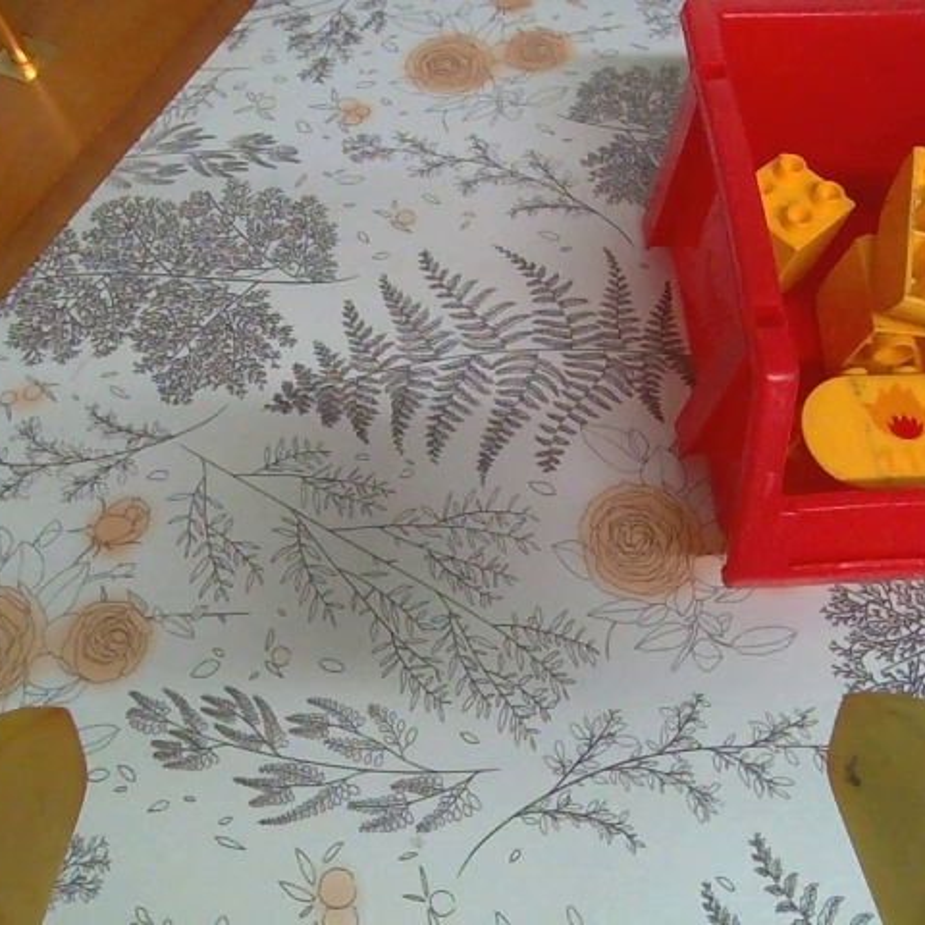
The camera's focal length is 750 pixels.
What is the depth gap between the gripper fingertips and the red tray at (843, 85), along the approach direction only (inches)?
8.6
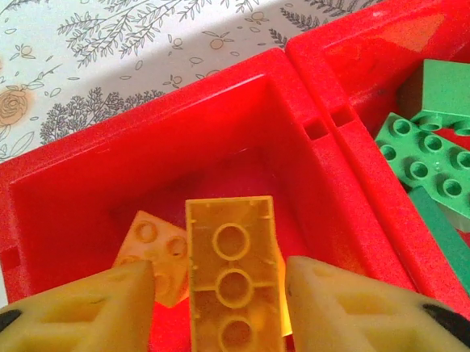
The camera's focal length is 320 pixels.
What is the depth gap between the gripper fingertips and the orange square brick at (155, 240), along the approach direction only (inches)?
1.5
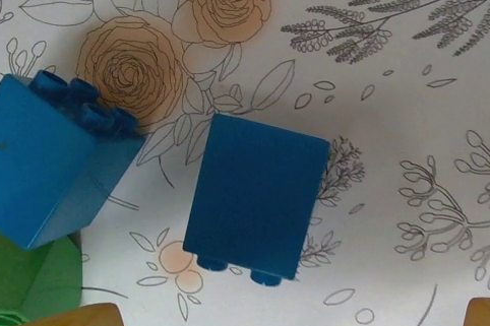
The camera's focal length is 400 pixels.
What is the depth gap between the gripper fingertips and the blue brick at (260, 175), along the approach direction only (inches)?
0.9
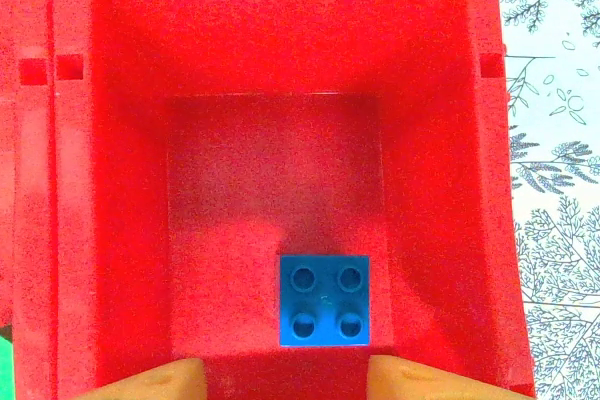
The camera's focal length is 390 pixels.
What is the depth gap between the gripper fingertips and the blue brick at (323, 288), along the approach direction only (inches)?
1.8
